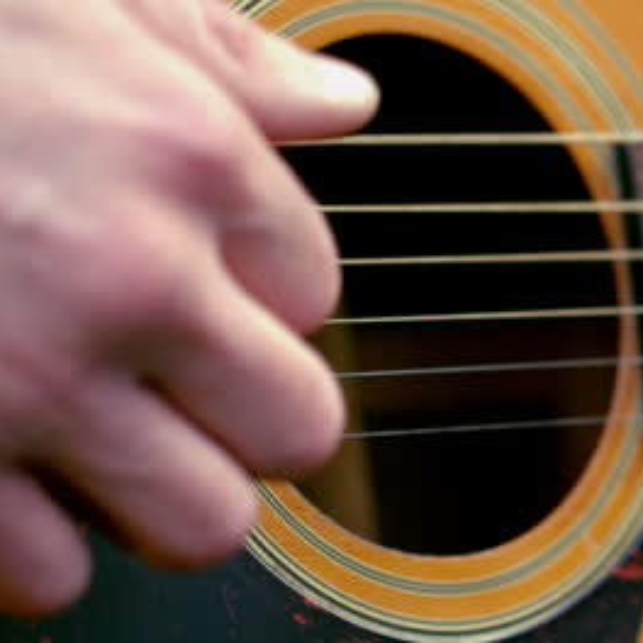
Q: I want to know how far the guitar soundhole is from the camera. I need it in m. Roughly is fine. Use a full sentence.
A: In this image, the depth of the guitar soundhole is roughly 0.38 metres.
Q: Which is the more faraway one, pixel (x=28, y=500) or pixel (x=507, y=71)? Use a full sentence.
A: Checking pixel (x=28, y=500) against pixel (x=507, y=71), the farther from the camera turns out to be pixel (x=507, y=71).
Q: What's nearer the camera in this picture, pixel (x=271, y=359) or pixel (x=634, y=320)? Use a full sentence.
A: When pixel (x=271, y=359) and pixel (x=634, y=320) are compared by distance to the camera, the closer is pixel (x=271, y=359).
